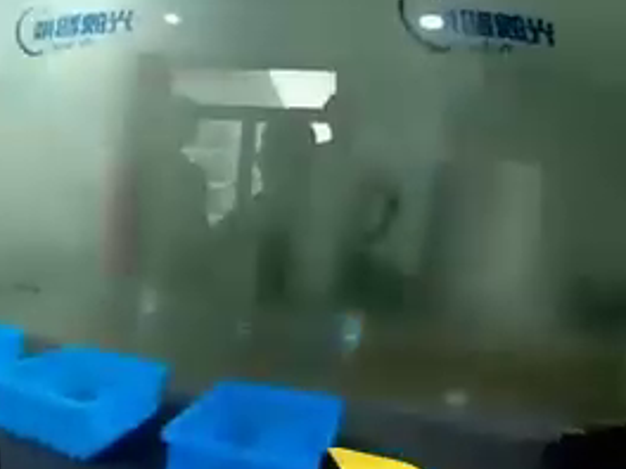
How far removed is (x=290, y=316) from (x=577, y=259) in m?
0.41

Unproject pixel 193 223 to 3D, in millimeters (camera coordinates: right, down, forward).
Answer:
(-167, -15, 688)

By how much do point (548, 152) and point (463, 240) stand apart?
17.5cm

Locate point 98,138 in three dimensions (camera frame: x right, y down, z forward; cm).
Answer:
(-32.3, -14.9, 70.6)

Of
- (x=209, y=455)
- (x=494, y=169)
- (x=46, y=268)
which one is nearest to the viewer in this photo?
(x=209, y=455)

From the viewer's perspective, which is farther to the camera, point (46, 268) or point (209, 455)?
point (46, 268)

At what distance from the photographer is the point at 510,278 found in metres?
0.64

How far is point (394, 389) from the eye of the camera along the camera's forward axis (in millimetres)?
654

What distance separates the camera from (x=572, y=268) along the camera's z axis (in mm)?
631

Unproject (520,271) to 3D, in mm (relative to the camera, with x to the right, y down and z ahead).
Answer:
(285, 50, 640)

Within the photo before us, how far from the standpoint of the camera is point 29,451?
332 millimetres

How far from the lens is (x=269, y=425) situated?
461mm

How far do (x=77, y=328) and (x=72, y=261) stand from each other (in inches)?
4.16

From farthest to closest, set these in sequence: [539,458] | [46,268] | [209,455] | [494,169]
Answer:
1. [46,268]
2. [494,169]
3. [539,458]
4. [209,455]

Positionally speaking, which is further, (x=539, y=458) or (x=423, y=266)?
(x=423, y=266)

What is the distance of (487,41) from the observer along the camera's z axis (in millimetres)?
651

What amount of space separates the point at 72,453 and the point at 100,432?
3.1 centimetres

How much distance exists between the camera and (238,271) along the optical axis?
68.1cm

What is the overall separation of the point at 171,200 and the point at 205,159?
7.5 centimetres

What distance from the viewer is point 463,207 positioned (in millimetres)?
651

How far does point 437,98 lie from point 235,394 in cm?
45.8

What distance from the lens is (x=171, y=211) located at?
2.268 feet

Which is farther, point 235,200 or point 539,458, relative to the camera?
point 235,200
